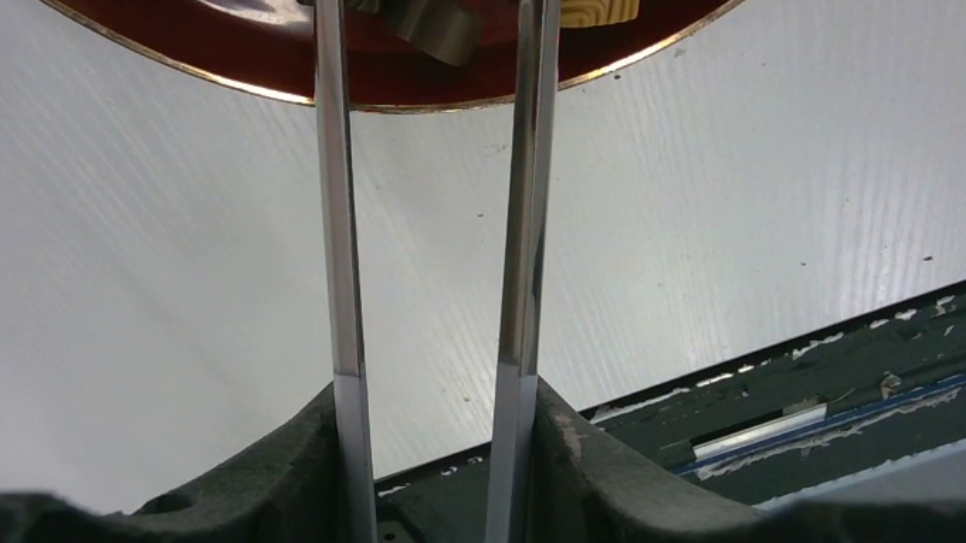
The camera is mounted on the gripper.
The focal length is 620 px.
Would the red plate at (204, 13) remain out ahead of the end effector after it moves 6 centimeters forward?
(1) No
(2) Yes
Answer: 2
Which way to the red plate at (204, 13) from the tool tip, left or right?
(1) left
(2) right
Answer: 1
